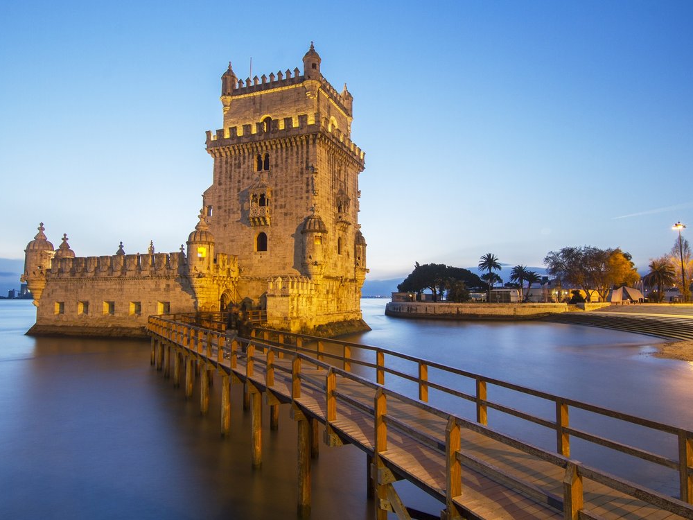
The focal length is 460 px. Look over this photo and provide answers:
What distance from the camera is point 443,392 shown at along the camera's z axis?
18.5 m

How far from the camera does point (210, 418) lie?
47.8 feet

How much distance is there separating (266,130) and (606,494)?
33493 mm

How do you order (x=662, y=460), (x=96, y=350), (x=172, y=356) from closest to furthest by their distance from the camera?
(x=662, y=460), (x=172, y=356), (x=96, y=350)

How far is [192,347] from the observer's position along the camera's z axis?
16453mm

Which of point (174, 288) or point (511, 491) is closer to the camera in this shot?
point (511, 491)

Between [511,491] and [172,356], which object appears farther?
[172,356]

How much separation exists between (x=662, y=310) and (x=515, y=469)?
50.6m

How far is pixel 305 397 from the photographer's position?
931cm

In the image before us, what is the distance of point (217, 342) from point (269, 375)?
189 inches

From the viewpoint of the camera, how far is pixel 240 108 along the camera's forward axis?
36518 mm

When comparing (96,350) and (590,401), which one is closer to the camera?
(590,401)

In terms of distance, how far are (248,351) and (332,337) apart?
23335mm

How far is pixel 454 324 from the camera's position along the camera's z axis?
59966 mm

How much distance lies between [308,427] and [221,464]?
3.48 metres

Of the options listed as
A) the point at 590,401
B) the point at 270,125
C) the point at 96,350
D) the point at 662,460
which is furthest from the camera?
the point at 270,125

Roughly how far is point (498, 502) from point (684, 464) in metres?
1.99

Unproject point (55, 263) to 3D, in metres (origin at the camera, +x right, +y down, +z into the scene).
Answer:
(-24.03, 0.25, 37.72)

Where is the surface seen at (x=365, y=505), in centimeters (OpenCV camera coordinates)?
(37, 480, 891)

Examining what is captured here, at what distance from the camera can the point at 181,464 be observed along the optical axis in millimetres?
11051

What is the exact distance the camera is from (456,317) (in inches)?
2631

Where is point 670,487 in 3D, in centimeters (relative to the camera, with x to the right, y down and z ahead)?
(642, 450, 903)

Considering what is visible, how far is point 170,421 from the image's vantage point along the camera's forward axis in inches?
568
